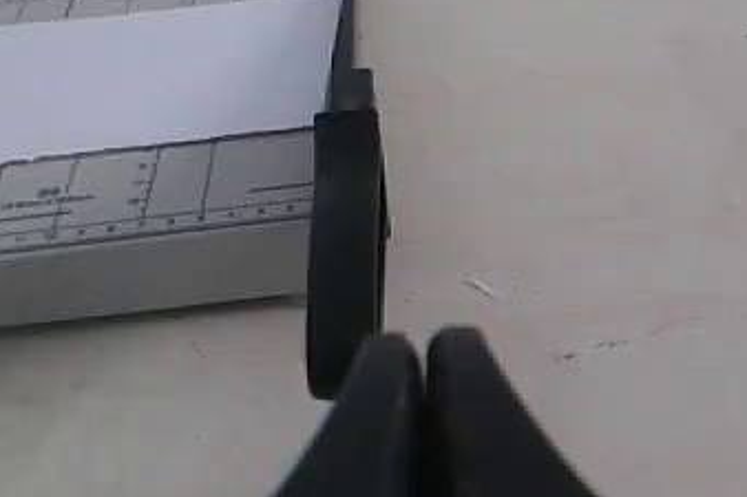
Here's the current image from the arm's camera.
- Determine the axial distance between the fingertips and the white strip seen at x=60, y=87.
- 31.7 centimetres
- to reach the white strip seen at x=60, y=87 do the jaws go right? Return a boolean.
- false
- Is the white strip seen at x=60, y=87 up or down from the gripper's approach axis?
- down
